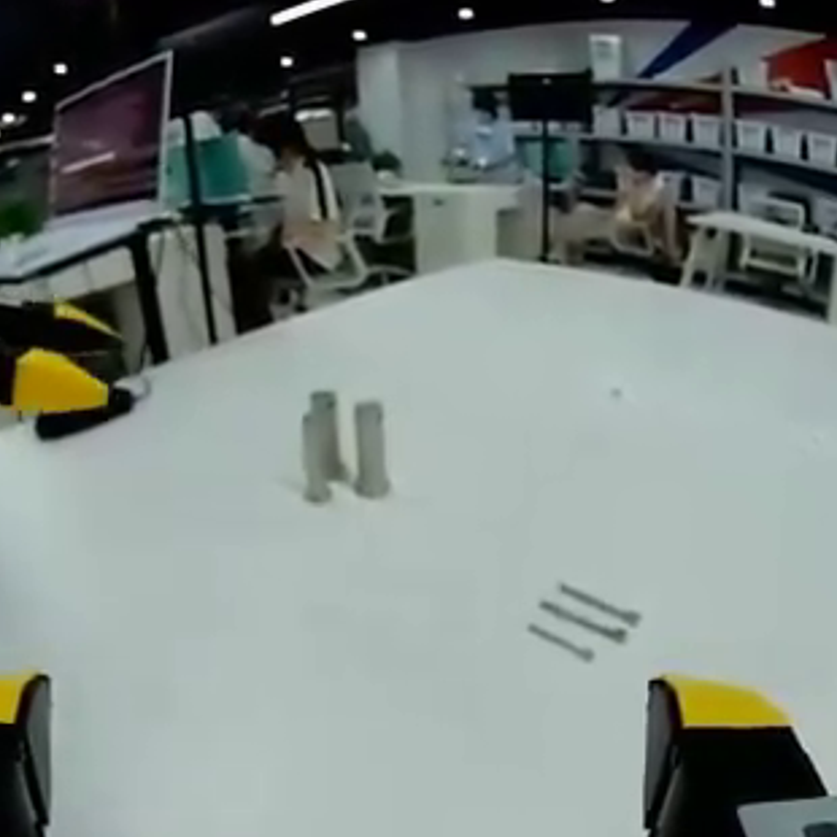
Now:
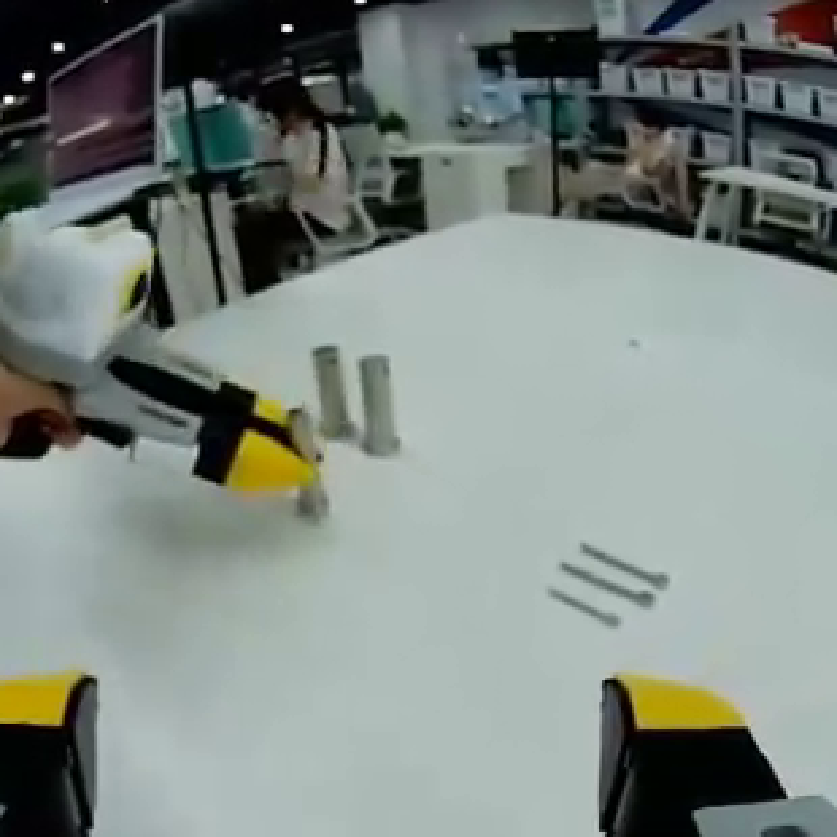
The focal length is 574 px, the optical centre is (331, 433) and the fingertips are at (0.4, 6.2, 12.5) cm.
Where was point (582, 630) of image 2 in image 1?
[559, 664]
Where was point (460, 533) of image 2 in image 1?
[445, 571]
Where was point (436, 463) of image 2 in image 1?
[423, 502]
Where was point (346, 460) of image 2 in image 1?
[338, 499]
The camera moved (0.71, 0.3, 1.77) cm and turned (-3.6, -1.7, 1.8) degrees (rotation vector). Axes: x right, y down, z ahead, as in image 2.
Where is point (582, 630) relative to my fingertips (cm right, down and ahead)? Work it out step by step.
In image 1: (559, 664)
Lens distortion: too large to triangulate
Estimated depth ~ 23.3 cm
Right of the camera ~ 11.4 cm
Down from the camera ~ 9.0 cm
From the fingertips = (right, down, depth) - fingertips = (11.4, 9.0, 23.3) - (0.4, 6.2, 12.5) = (11.0, 2.8, 10.8) cm
Would closing now pinch that exact spot? no
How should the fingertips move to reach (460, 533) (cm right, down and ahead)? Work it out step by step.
In image 1: (445, 571)
Lens distortion: small
Corrected for the turn = (445, 571) rotated by (3.6, 1.7, -1.8) degrees = (465, 530)
Shift in x = 465 - 460 = 5 px, too small to triangulate
Estimated depth ~ 30.4 cm
Right of the camera ~ 7.0 cm
Down from the camera ~ 5.4 cm
From the fingertips = (right, down, depth) - fingertips = (7.0, 5.4, 30.4) - (0.4, 6.2, 12.5) = (6.6, -0.8, 17.9) cm
Would closing now pinch that exact spot? no
